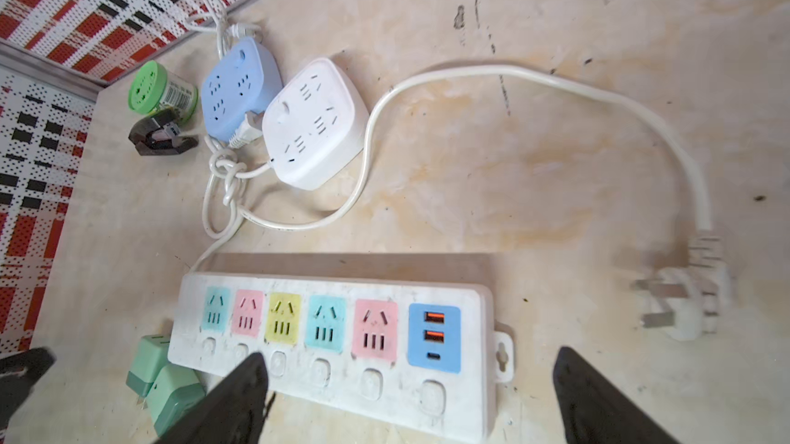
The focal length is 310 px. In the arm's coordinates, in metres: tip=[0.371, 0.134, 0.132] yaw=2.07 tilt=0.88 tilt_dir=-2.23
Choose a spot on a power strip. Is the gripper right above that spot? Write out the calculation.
Power strip: pixel (387, 350)
Spot straight below the gripper: (475, 340)
Gap right in the picture ≈ -0.058 m
Gap up in the picture ≈ -0.007 m
Picture right, in the arm's axes = (cos(yaw), sin(yaw)) = (cos(2.07), sin(2.07)) = (-0.479, 0.878)
Picture up, in the arm's axes = (-sin(yaw), cos(yaw)) = (-0.878, -0.479)
Move = gap right * picture right + gap up * picture up = -0.058 * (-0.479, 0.878) + (-0.007) * (-0.878, -0.479) = (0.034, -0.048) m
New position = tip + move = (0.371, 0.134) + (0.034, -0.048) = (0.405, 0.086) m
Length of the move = sqrt(0.034^2 + (-0.048)^2) = 0.059 m
Lined up (within 0.02 m)? 0.059 >= 0.02, so no
